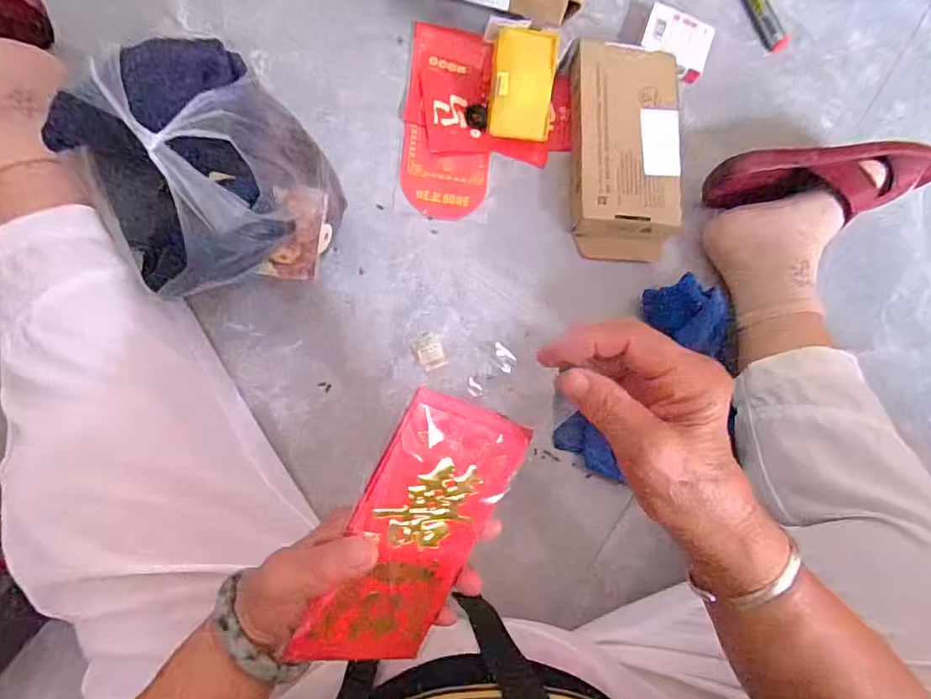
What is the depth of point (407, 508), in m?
0.299
